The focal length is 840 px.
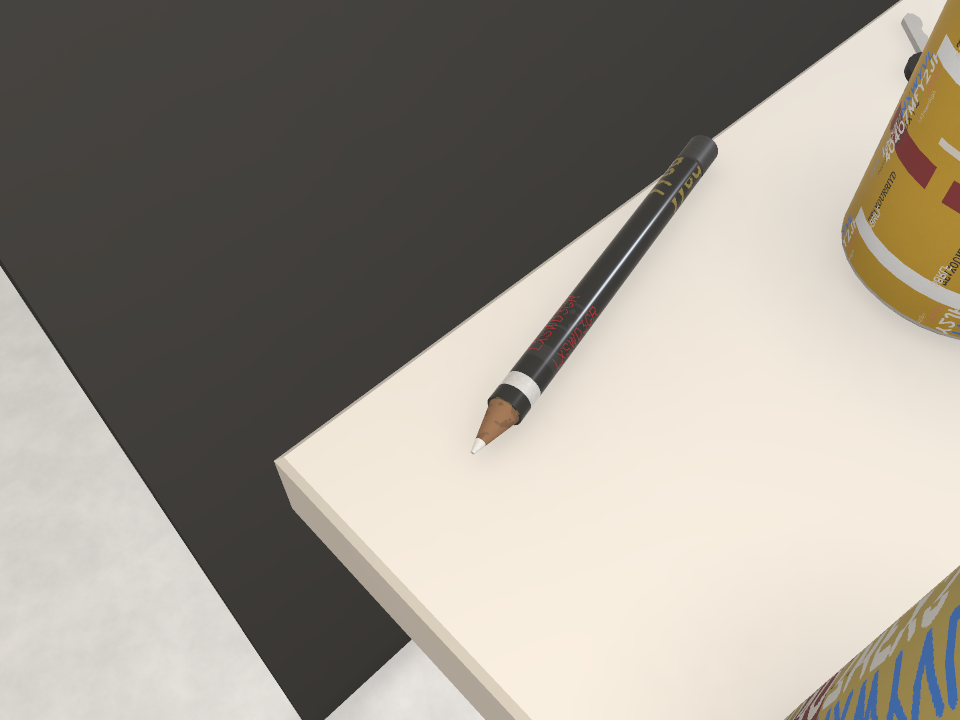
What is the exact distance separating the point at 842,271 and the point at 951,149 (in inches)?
2.15

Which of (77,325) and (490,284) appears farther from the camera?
(490,284)

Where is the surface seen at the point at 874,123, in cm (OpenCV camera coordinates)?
(13.3, -8.0, 28.1)

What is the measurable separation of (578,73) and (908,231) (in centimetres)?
41.9

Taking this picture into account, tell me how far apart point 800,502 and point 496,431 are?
0.073 meters

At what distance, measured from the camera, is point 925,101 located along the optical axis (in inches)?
7.72

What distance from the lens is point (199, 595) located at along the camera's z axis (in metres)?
1.136

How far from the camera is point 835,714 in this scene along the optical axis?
12.1 cm

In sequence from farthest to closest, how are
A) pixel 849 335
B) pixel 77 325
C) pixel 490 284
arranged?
pixel 490 284, pixel 77 325, pixel 849 335

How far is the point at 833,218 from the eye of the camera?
0.254 meters

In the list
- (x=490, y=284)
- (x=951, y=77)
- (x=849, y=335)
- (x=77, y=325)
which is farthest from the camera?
(x=490, y=284)

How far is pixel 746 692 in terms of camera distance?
0.561ft

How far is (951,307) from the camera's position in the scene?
0.703ft

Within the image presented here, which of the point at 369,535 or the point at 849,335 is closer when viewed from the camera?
the point at 369,535

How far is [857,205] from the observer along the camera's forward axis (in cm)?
23.3

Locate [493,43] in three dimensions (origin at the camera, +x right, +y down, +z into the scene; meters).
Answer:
(0.008, -0.192, 0.508)

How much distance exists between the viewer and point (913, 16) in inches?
12.40

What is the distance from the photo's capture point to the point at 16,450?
1272mm

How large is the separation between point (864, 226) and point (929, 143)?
0.111ft

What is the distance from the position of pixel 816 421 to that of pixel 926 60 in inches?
3.52

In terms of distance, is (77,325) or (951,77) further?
(77,325)

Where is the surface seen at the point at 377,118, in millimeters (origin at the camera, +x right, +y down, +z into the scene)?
(-58, -137, 475)

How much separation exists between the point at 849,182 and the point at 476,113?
12.38 inches
